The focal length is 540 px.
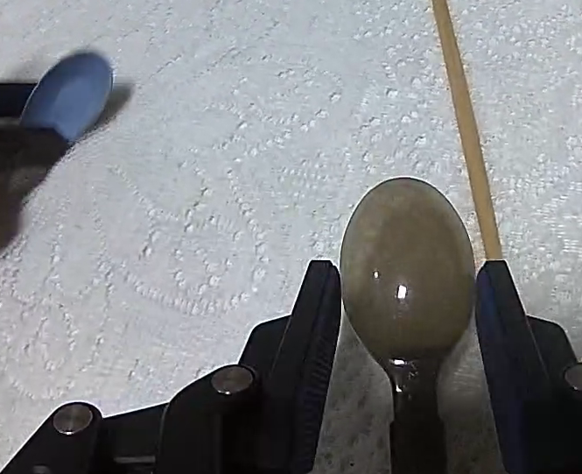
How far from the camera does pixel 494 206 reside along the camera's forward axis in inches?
5.85

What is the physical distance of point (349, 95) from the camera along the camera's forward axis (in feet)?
0.621

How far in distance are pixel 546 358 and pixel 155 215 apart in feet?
0.469

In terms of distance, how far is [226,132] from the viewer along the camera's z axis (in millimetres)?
200

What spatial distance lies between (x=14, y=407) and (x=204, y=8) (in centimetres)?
20.2

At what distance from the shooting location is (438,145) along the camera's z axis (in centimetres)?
16.6

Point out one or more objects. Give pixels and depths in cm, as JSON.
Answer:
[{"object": "grey-brown spoon", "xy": [405, 263], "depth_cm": 12.0}, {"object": "wooden chopstick", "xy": [459, 87], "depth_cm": 17.4}]

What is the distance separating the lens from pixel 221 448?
0.240 ft

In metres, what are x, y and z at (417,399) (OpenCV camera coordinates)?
(0.028, 0.039, 0.121)

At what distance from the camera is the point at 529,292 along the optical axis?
0.435 ft

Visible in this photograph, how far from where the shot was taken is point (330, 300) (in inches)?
4.48

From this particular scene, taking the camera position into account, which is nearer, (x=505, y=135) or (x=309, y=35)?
(x=505, y=135)

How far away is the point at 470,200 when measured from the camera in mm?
152

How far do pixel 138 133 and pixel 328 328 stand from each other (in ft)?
0.463

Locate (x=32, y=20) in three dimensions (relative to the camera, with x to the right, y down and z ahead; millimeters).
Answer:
(-185, -135, 319)

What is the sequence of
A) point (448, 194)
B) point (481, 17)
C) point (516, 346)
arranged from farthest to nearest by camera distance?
point (481, 17)
point (448, 194)
point (516, 346)

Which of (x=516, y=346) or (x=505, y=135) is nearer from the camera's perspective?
(x=516, y=346)

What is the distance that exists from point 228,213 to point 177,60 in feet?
0.315
